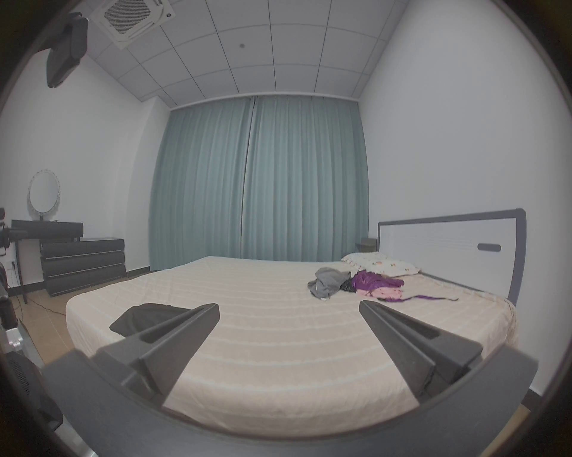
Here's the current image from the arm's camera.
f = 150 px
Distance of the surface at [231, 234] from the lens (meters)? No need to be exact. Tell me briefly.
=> Close to 2.0 metres.
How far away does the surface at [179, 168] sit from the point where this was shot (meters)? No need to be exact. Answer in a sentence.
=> The depth is 2.0 metres.
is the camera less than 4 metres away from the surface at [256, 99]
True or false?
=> true
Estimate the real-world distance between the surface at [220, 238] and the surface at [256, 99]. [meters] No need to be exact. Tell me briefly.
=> ~2.2 metres
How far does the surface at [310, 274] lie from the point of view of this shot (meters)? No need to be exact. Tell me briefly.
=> Looks like 1.1 metres.
